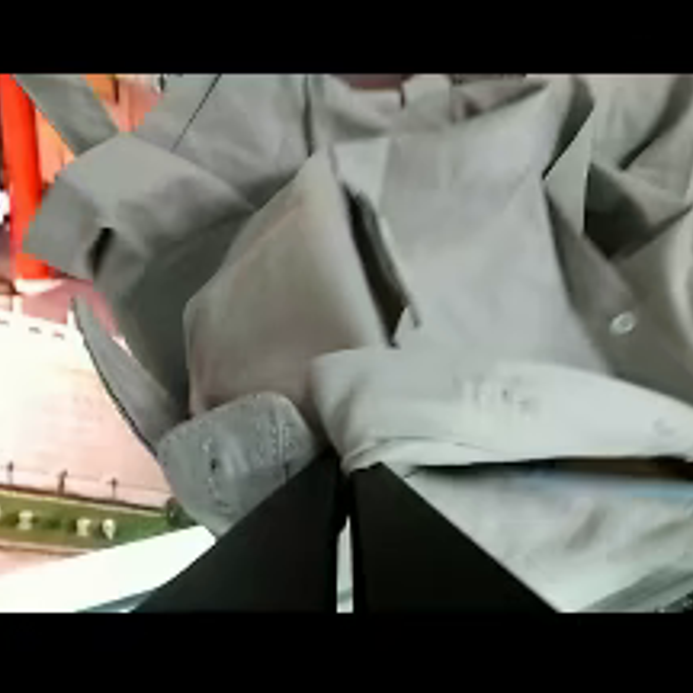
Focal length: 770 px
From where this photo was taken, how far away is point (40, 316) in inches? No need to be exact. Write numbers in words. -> Twelve inches
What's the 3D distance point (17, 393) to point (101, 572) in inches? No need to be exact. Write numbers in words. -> Four inches
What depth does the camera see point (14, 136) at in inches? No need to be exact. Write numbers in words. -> Eleven inches
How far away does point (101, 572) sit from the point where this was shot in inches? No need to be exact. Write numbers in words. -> Fourteen inches
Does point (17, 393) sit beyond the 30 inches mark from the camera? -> Nope
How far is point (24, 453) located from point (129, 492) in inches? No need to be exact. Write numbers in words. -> Two inches
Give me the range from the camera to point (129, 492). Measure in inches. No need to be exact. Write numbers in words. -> Fourteen inches
